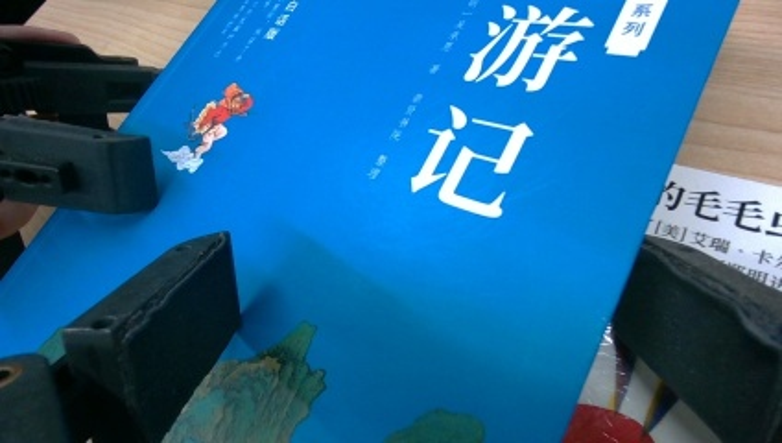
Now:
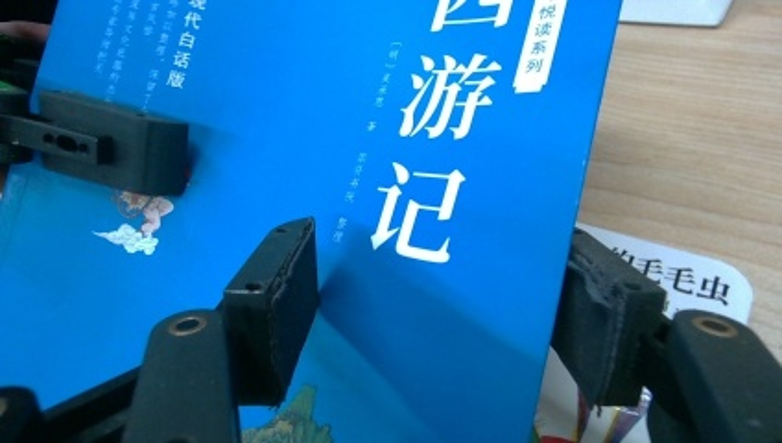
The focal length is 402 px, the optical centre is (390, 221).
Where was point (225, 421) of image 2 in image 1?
on the gripper
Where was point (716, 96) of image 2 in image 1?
out of view
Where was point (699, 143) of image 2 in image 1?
[764, 49]
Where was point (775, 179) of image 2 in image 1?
out of view
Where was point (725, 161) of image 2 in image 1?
out of view
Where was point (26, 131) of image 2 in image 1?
moved
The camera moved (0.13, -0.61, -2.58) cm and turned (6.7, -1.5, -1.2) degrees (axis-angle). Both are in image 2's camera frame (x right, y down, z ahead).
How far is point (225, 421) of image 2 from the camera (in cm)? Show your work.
Same point in image 1: it moves with the camera, so can't triangulate
Depth by eye ≈ 4.5 cm
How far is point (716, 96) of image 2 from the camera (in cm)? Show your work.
Same point in image 1: out of view, so can't triangulate
Depth by eye ≈ 15.5 cm
